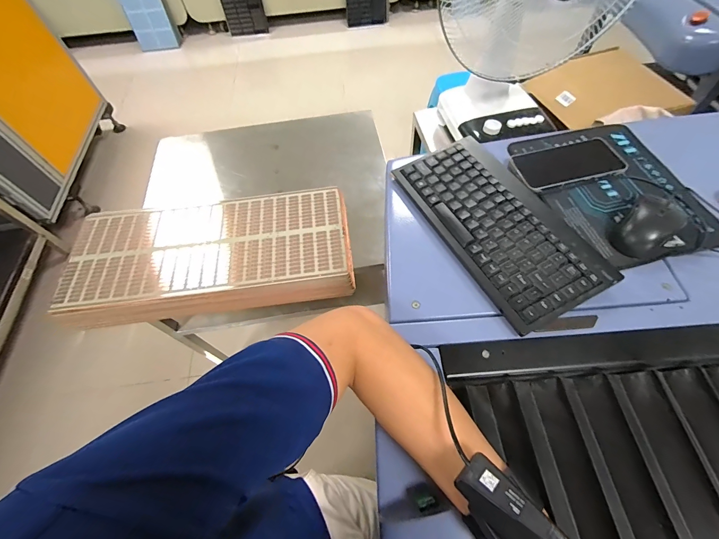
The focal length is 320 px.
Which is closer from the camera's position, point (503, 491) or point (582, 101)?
point (503, 491)

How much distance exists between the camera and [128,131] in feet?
7.24

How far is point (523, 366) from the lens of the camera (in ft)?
1.15

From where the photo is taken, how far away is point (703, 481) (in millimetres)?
293

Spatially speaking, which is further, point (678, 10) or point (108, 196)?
point (108, 196)

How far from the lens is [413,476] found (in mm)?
339

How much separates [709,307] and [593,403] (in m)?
0.19

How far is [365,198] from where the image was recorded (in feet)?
2.97

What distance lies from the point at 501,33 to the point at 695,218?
691 mm

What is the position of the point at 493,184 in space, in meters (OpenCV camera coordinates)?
(0.191, -0.121, 0.455)

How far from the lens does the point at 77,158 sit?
1.76 meters

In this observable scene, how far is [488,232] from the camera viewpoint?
0.42m

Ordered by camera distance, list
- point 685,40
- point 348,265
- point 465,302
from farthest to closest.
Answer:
1. point 685,40
2. point 348,265
3. point 465,302

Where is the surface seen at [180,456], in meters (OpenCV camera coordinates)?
(-0.093, 0.097, 0.166)

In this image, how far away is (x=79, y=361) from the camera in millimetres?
1647

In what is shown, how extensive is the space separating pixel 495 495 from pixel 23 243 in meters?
1.95

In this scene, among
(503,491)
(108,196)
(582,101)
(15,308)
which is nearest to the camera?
(503,491)

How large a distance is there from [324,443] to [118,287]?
703 millimetres

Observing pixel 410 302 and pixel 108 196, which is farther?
pixel 108 196

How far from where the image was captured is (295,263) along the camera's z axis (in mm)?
686

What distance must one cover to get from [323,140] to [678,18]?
1207 millimetres

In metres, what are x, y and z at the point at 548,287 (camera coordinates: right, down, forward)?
(0.223, 0.021, 0.375)

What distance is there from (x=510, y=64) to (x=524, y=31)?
7.7 centimetres
